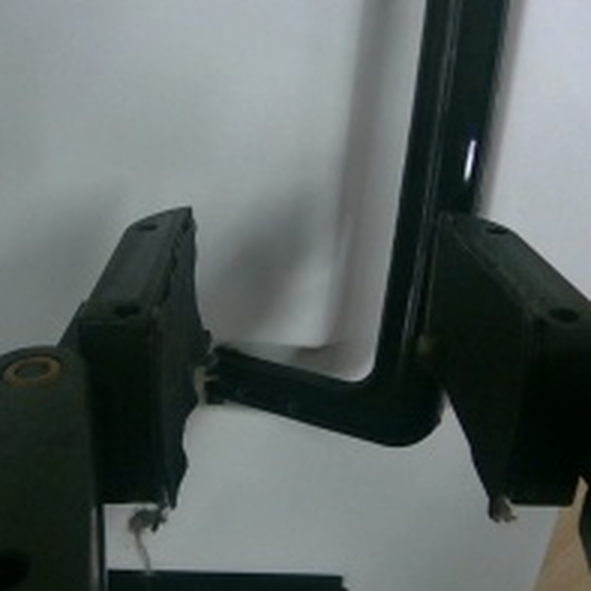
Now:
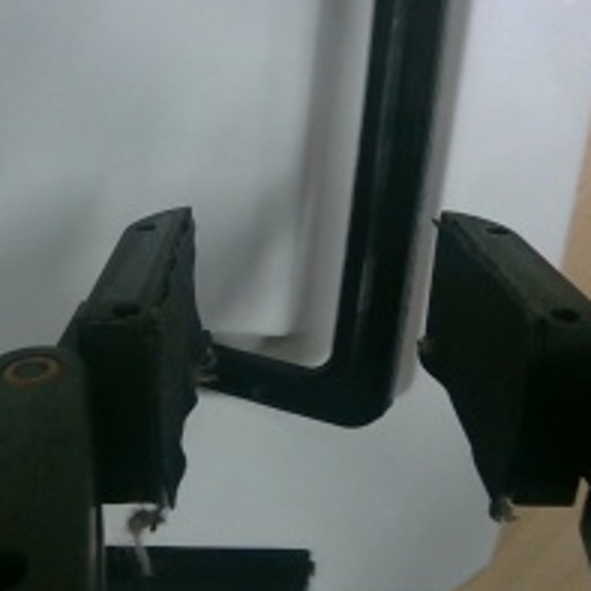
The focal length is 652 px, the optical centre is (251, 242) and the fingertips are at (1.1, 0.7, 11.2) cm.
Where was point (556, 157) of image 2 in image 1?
out of view
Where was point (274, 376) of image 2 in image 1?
[309, 391]
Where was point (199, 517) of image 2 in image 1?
[225, 538]
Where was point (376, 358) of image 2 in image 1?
[425, 373]
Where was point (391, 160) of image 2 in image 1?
[443, 159]
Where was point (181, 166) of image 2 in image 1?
[208, 170]
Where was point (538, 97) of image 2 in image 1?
out of view
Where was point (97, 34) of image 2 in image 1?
[122, 26]
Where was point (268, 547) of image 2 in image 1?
[300, 572]
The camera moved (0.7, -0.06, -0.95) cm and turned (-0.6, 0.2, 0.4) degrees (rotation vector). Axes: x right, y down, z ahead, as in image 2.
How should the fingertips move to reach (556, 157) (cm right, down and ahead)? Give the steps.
Same point in image 1: out of view, so can't triangulate
Estimated depth ≈ 14.8 cm
Right of the camera = (x − centre x) × depth ÷ focal length = (556 − 251) × 14.8 ÷ 652 = 6.9 cm
Down from the camera = (y − centre y) × depth ÷ focal length = (157 − 242) × 14.8 ÷ 652 = -1.9 cm
From the fingertips = (right, down, depth) − fingertips = (6.9, -1.9, 14.8) − (1.1, 0.7, 11.2) = (5.8, -2.6, 3.6) cm
Between the fingers? no
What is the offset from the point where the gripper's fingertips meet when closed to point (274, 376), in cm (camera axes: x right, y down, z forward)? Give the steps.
Same point in image 1: (309, 391)
Lens distortion: small
With the camera's turn undone = (309, 391) rotated by (0.6, -0.2, -0.4) degrees = (308, 383)
Shift in x = 308 − 274 = 34 px
Pixels from centre = 308 − 251 = 57 px
Depth = (focal length × move right − pixels from centre × move ahead) ÷ shift = (652 × 0.7 − 57 × (-0.95)) ÷ 34 = (456.4 − (-54.15)) ÷ 34 = 510.55 ÷ 34 = 15.0 cm
Right of the camera = (x − centre x) × depth ÷ focal length = (274 − 251) × 15.0 ÷ 652 = 0.5 cm
Down from the camera = (y − centre y) × depth ÷ focal length = (376 − 242) × 15.0 ÷ 652 = 3.1 cm
From the fingertips = (right, down, depth) − fingertips = (0.5, 3.1, 15.0) − (1.1, 0.7, 11.2) = (-0.6, 2.4, 3.8) cm
Between the fingers? no
